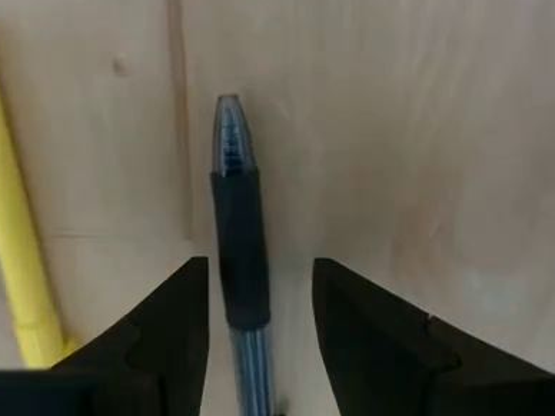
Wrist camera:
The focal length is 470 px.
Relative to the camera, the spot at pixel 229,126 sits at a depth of 9.9 cm.
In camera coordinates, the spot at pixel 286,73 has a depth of 10.0 cm.
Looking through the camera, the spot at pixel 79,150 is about 10.9 cm away.
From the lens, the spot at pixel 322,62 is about 9.9 cm away.
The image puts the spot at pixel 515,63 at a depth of 9.8 cm.
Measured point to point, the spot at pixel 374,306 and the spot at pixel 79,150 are 7.7 cm apart.
